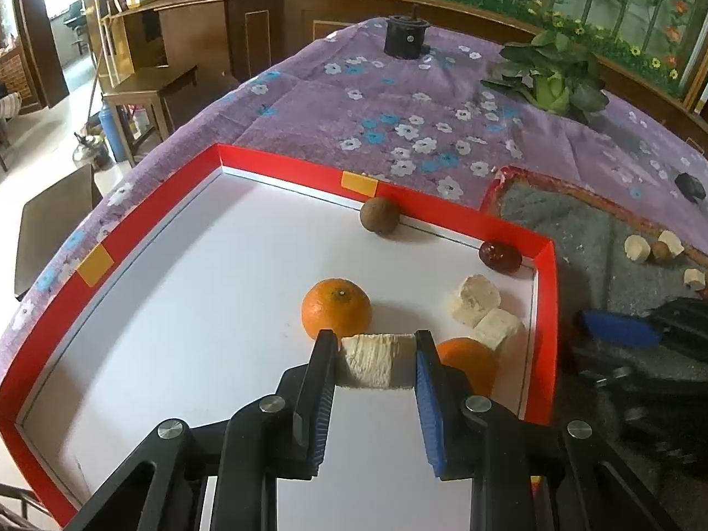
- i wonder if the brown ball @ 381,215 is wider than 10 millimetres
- yes
